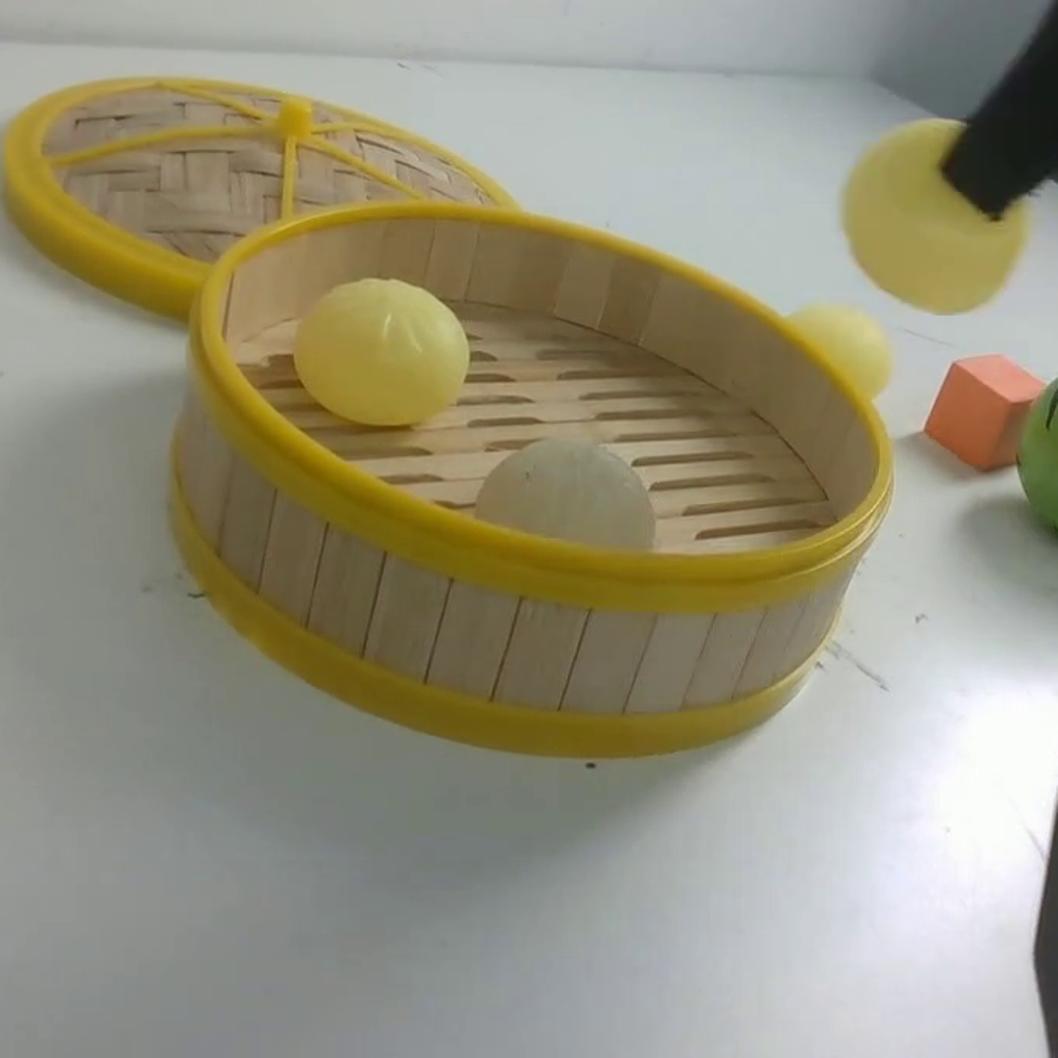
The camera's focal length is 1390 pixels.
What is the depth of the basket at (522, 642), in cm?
39.7
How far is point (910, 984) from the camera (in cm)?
35.4
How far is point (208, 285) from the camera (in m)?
0.418
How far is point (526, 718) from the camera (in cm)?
37.9
